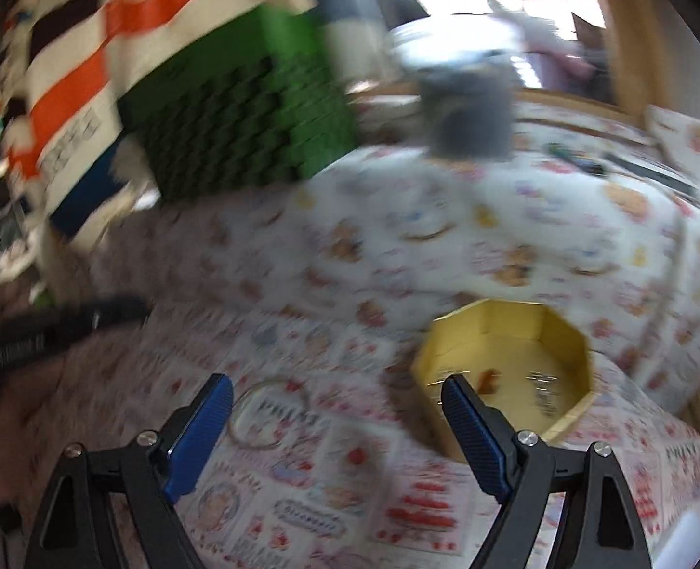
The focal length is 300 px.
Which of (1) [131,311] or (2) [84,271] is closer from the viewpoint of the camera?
(1) [131,311]

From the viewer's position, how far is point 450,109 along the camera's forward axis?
0.537 feet

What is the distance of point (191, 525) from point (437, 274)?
0.818 ft

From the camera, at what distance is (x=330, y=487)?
0.478ft

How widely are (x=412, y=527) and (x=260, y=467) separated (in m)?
0.10

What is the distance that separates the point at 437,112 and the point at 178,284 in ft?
1.11

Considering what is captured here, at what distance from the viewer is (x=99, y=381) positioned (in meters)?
0.23

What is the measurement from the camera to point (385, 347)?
0.25m

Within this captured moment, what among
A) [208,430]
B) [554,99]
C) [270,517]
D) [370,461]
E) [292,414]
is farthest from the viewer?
[554,99]

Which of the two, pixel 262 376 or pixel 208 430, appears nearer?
pixel 208 430

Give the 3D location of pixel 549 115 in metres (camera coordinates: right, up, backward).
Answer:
(0.195, 0.165, -0.202)

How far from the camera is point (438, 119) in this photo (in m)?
0.17

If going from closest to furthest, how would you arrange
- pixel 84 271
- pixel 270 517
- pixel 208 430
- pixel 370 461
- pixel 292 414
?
pixel 208 430, pixel 270 517, pixel 370 461, pixel 292 414, pixel 84 271

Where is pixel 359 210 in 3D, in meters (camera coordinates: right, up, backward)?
(0.007, 0.053, -0.209)

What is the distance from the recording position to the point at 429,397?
0.15 m

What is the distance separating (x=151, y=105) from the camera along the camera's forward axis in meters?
0.17

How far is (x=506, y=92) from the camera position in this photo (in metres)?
0.16

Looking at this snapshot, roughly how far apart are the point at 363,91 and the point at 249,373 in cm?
30.9

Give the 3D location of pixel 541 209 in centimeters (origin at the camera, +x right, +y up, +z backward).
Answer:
(12.4, 4.9, -15.7)

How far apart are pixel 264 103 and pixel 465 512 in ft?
0.90

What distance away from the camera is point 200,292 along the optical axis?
0.32 m

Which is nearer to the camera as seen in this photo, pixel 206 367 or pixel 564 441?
pixel 564 441

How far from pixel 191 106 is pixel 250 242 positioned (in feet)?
0.44
